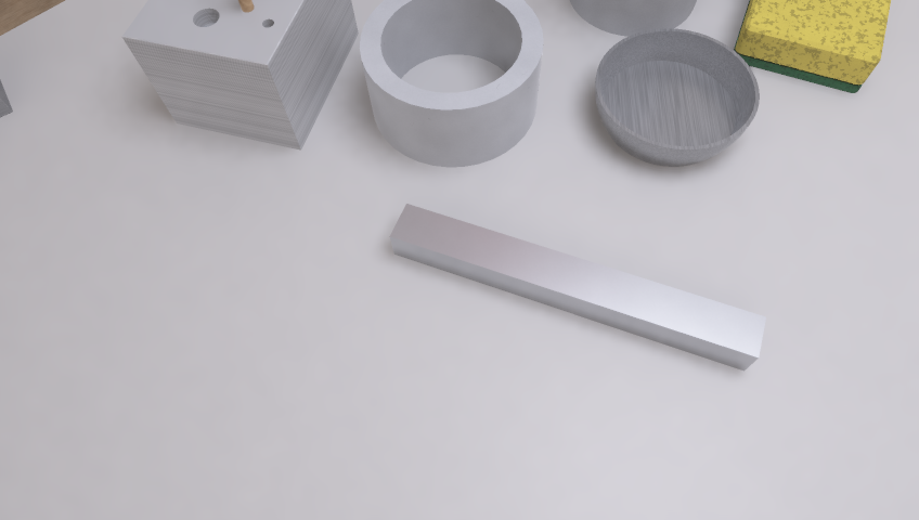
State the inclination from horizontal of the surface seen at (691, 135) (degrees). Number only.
0

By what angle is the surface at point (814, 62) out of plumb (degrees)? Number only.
0

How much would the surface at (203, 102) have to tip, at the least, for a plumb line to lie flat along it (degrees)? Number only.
0

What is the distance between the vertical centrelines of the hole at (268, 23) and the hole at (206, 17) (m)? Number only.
0.03

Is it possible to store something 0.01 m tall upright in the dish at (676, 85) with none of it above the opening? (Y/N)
Y.

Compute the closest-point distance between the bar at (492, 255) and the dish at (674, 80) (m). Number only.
0.07

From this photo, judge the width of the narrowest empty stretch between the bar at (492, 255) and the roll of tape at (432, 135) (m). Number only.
0.04

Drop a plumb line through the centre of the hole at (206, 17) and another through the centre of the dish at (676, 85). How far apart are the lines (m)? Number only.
0.25

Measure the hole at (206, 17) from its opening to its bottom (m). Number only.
0.01

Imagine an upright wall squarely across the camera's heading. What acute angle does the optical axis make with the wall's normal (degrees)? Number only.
62

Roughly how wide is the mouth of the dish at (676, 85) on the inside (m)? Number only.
0.08

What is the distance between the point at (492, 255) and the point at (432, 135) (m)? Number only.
0.07

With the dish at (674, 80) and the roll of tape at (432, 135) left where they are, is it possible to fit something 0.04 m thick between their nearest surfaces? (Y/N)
N.

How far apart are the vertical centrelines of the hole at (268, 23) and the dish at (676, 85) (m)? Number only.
0.22

